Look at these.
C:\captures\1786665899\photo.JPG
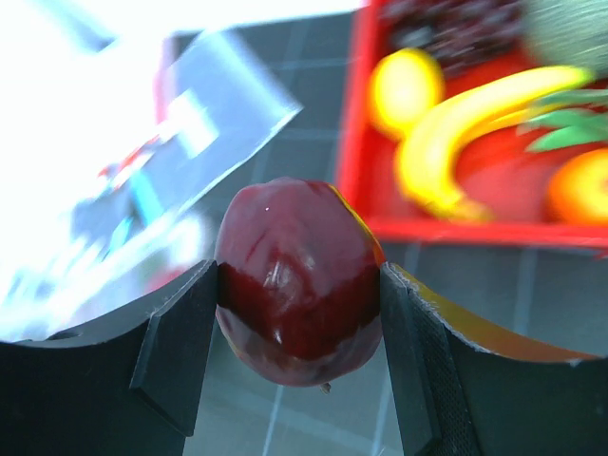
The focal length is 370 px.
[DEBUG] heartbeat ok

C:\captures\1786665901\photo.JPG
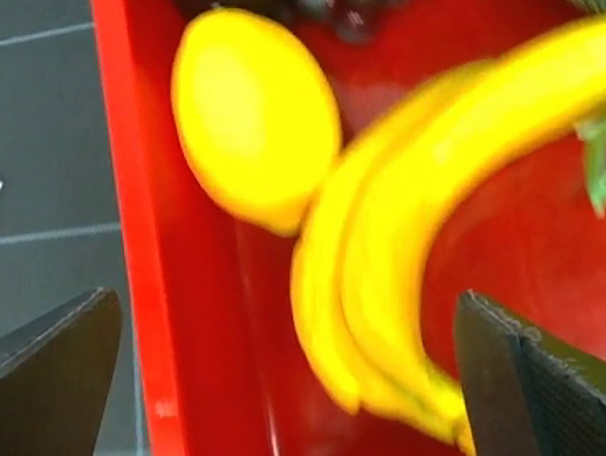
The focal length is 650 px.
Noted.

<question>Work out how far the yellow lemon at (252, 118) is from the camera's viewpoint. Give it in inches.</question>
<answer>9.5</answer>
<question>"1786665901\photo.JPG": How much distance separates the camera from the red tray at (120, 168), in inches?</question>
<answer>9.1</answer>
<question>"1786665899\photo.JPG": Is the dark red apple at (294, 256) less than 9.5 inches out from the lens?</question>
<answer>yes</answer>
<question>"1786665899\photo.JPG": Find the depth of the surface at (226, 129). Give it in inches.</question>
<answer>20.8</answer>
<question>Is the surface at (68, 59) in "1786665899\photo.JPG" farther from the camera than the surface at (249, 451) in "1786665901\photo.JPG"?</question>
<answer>yes</answer>
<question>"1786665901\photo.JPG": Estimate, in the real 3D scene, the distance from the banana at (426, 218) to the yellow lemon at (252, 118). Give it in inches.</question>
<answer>2.9</answer>
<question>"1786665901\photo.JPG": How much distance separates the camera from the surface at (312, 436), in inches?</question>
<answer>10.8</answer>
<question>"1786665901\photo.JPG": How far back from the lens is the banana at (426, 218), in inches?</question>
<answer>8.5</answer>
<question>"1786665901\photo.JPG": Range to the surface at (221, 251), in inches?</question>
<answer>10.7</answer>
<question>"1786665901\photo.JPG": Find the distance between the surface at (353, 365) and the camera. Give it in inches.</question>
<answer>9.0</answer>
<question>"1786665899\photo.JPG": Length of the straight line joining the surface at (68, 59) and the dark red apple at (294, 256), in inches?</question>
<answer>32.1</answer>
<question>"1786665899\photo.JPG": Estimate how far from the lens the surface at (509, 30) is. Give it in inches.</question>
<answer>13.6</answer>
